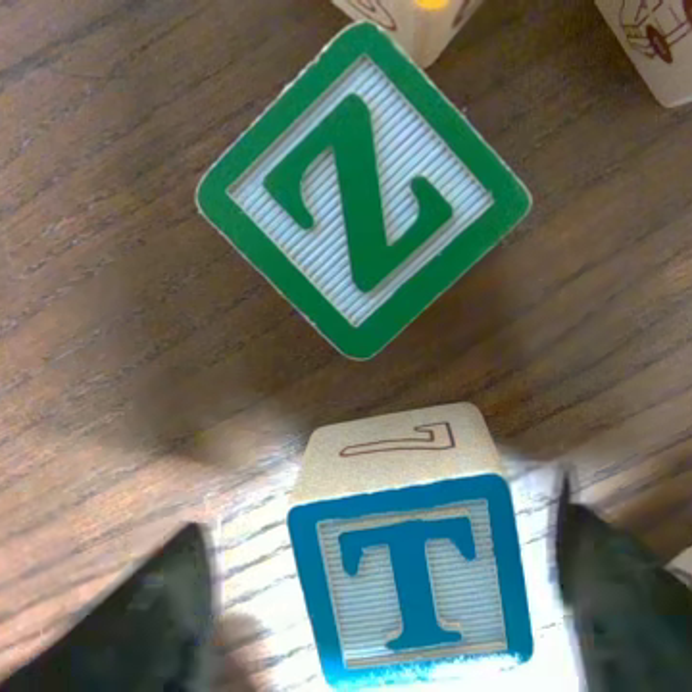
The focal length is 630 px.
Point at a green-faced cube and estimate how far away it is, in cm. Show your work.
Pixel: (364, 195)
Edge pixels: (272, 284), (451, 106)
Size in the image = sqrt((451 - 272)^2 + (284 - 106)^2) = 252 px
Real size ≈ 3.0 cm
Depth = focal length * real size / size in the image = 630 * 3.0 / 252 = 7.5 cm
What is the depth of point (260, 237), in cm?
7.5
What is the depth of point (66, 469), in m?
0.115
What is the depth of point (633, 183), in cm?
10.2
